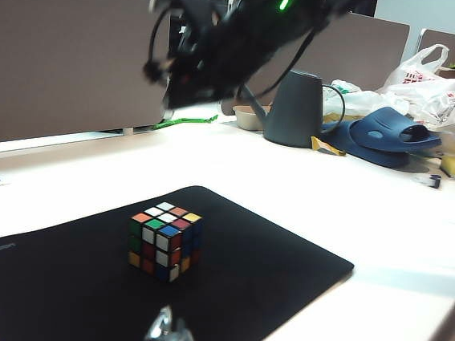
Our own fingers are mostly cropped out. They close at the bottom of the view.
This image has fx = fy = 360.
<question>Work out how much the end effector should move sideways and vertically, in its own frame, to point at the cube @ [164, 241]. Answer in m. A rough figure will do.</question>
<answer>left 0.03, down 0.15</answer>
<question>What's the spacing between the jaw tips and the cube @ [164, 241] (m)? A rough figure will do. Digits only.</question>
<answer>0.27</answer>
